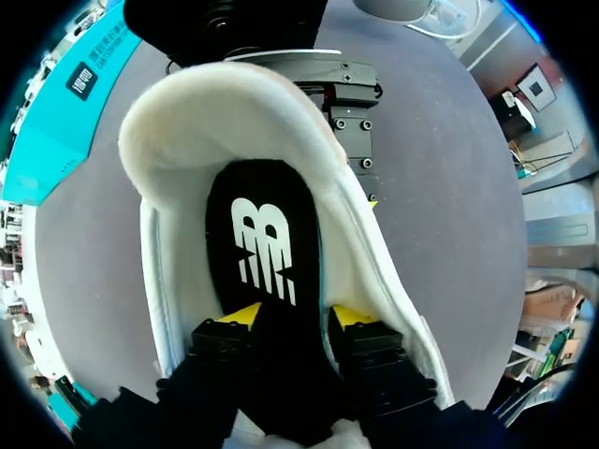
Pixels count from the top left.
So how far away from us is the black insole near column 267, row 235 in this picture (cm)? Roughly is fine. The depth is 10 centimeters.
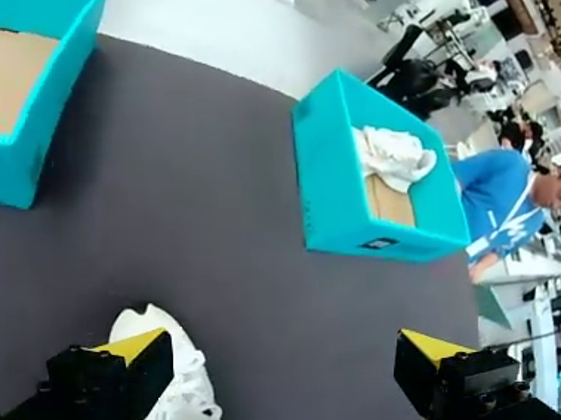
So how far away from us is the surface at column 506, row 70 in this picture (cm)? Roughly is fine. The depth is 520 centimeters.
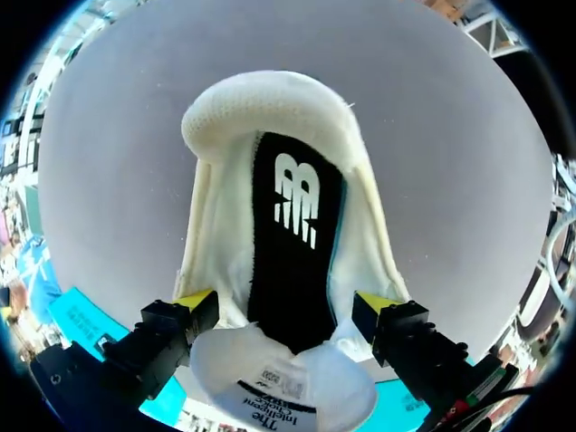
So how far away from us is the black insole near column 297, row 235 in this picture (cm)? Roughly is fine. The depth is 14 centimeters.
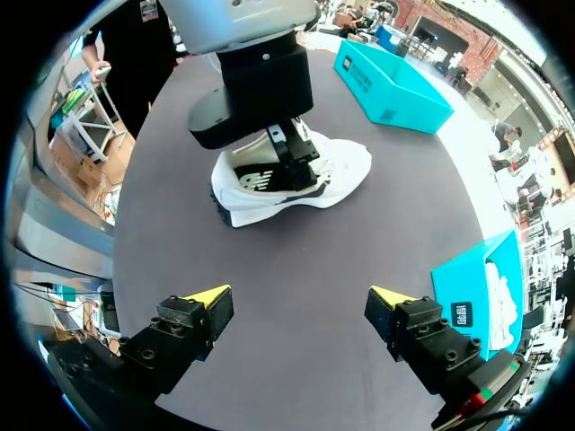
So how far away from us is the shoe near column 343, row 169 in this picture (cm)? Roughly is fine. The depth is 29 centimeters.
